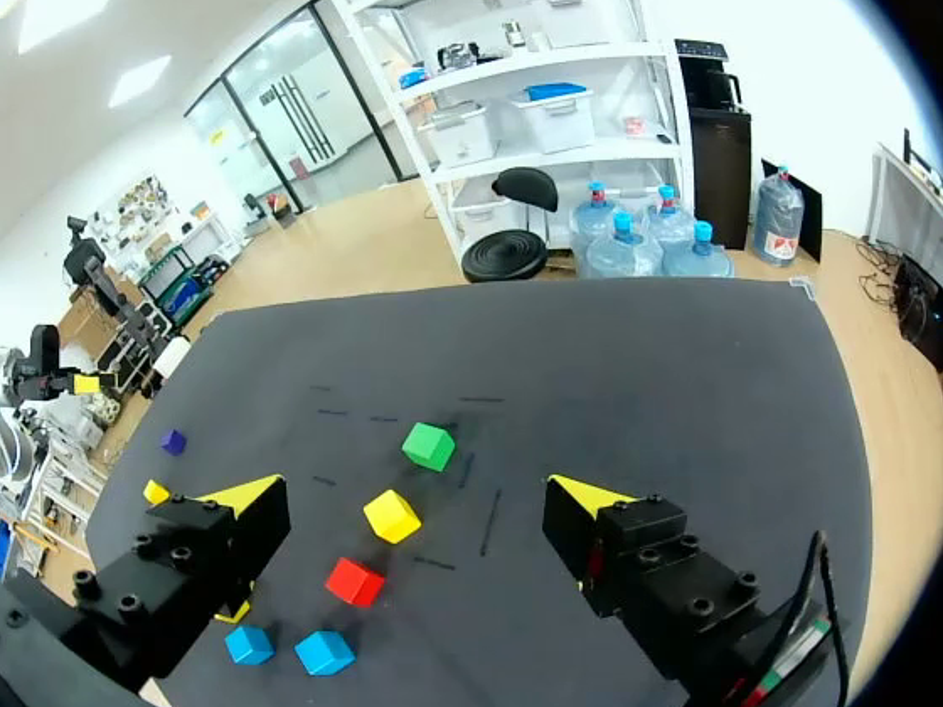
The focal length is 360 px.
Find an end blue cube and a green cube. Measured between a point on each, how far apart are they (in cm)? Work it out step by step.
End blue cube: pixel (172, 443), depth: about 46.7 cm
Green cube: pixel (430, 445), depth: about 29.5 cm
Offset in the image plane: about 42.9 cm
Depth offset = 46.7 - 29.5 = 17.2 cm
Total distance = sqrt(offset in the image plane^2 + depth offset^2) = sqrt(42.9^2 + 17.2^2) = 46.2 cm
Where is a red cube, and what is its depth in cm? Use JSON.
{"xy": [352, 579], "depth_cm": 23.2}
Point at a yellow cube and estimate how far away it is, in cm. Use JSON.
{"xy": [389, 512], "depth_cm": 26.3}
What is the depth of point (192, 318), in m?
3.16
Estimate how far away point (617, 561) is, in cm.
6.0
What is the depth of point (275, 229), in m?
3.96
